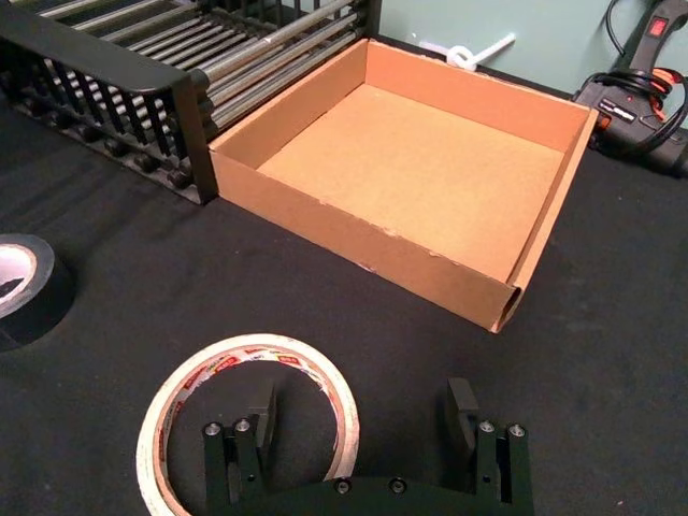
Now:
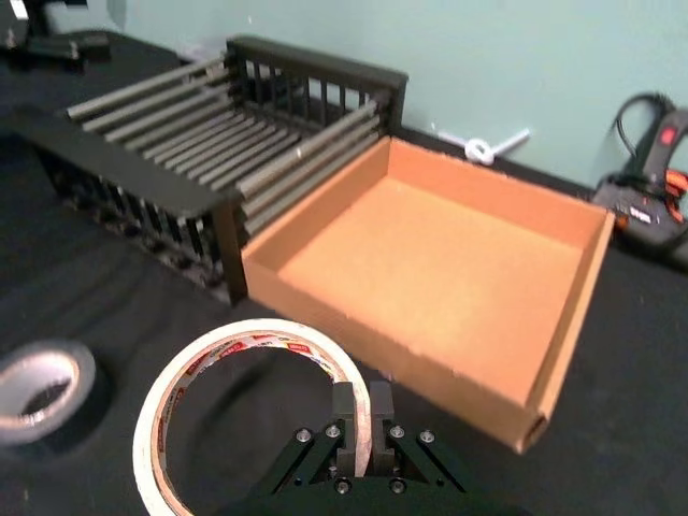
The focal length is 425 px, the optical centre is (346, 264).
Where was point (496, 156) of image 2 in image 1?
[478, 64]
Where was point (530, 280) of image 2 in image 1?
[510, 180]
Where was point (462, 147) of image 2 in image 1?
[444, 55]
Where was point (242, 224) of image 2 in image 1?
[209, 115]
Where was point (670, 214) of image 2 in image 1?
[653, 113]
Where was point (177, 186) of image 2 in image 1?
[133, 64]
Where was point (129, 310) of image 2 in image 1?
[92, 211]
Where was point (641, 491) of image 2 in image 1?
[609, 363]
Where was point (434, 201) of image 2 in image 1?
[414, 107]
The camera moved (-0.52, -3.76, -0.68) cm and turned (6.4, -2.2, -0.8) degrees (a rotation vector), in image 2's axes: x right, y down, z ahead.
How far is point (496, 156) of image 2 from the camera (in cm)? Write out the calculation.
Same point in image 1: (478, 64)
Lens distortion: small
With the camera's turn undone = (478, 64) rotated by (-6.4, 2.2, 0.8) degrees = (492, 119)
Parallax in y = 119 - 156 = -37 px
Pixels from centre = 119 - 264 = -145 px
Depth = (focal length × move down - pixels from centre × move ahead) / parallax = (425 × (-3.76) - (-145) × (-0.68)) / (-37) = (-1598 - 98.6) / (-37) = -1696.6 / (-37) = 45.9 cm
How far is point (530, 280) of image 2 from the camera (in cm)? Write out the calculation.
Same point in image 1: (510, 180)
Lens distortion: small
With the camera's turn undone = (510, 180) rotated by (-6.4, 2.2, 0.8) degrees = (527, 230)
Parallax in y = 230 - 280 = -50 px
Pixels from centre = 230 - 264 = -34 px
Depth = (focal length × move down - pixels from centre × move ahead) / parallax = (425 × (-3.76) - (-34) × (-0.68)) / (-50) = (-1598 - 23.12) / (-50) = -1621.12 / (-50) = 32.4 cm
